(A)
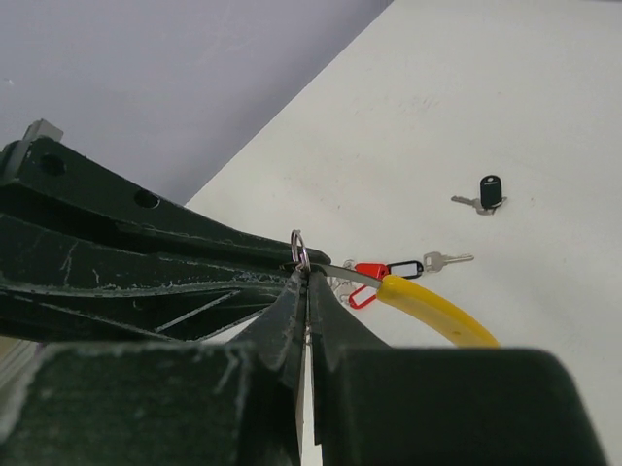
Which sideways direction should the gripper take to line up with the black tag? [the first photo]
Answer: right
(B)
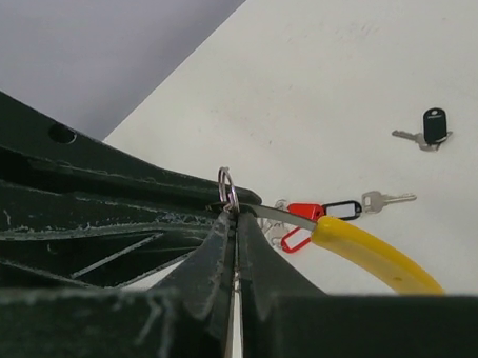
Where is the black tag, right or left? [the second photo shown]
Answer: right
